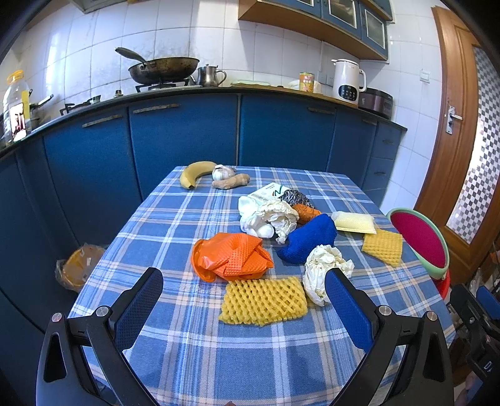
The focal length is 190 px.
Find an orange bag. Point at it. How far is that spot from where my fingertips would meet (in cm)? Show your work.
Where the fingertips would meet: pixel (245, 263), depth ≈ 13.1 cm
Orange bag: pixel (233, 257), depth ≈ 20.7 cm
Ahead = object depth - fingertip depth = 20.7 - 13.1 = 7.6 cm
Right of the fingertips ≈ -1.3 cm
Down from the fingertips ≈ 1.3 cm
Distance = sqrt(ahead^2 + right^2 + down^2) = sqrt(7.6^2 + (-1.3)^2 + 1.3^2) = 7.8 cm
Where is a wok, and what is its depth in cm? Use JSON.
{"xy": [176, 68], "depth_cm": 57.5}
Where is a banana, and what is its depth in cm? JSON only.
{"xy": [197, 169], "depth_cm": 47.6}
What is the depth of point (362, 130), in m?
0.841
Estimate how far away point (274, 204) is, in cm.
26.0
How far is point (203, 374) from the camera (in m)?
0.128
